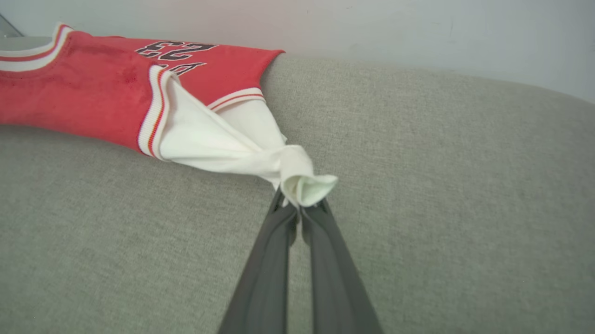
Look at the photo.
camera-to-pixel <519, 87> distance: 23.0 centimetres
the garment near <83, 93> z-depth: 17.9 centimetres
farther item, pixel <267, 16> vs pixel <470, 189>: pixel <267, 16>
pixel <322, 133> depth value: 19.3 centimetres
more distant of pixel <291, 17> / pixel <480, 205>: pixel <291, 17>
pixel <79, 232> depth: 15.6 centimetres
